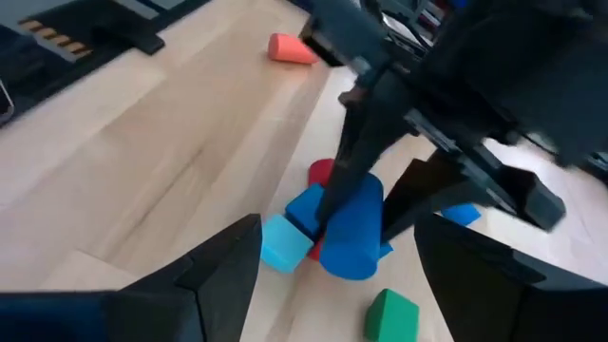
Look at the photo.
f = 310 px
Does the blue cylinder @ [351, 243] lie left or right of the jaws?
right
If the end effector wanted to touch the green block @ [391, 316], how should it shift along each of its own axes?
1.9 inches right; 4.4 inches down; 2.6 inches forward
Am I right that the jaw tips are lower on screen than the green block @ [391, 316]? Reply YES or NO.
NO
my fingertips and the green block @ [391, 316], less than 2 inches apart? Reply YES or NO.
NO
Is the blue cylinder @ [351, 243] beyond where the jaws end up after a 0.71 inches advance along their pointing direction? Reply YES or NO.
YES
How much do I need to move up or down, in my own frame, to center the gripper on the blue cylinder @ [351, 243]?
1.3 inches down
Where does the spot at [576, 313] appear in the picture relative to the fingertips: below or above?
below
